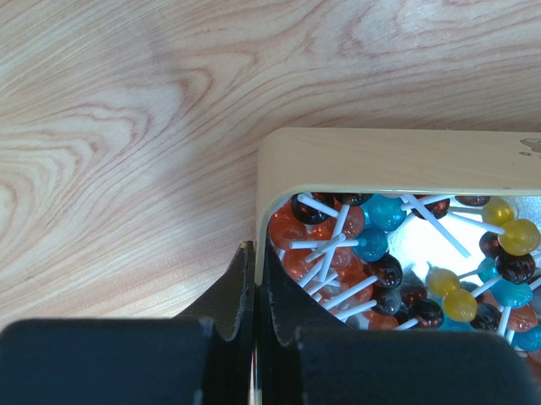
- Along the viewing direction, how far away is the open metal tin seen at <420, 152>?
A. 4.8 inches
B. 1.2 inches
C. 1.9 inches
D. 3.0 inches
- A
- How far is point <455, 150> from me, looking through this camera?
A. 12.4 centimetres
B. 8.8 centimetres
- A
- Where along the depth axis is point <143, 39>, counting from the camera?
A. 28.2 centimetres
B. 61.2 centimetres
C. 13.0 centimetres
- C
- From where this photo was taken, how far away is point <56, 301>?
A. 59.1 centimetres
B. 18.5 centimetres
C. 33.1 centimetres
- B
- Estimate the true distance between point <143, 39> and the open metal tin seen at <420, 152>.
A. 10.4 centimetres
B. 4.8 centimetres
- A
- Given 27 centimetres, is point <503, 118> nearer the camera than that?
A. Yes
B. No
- A
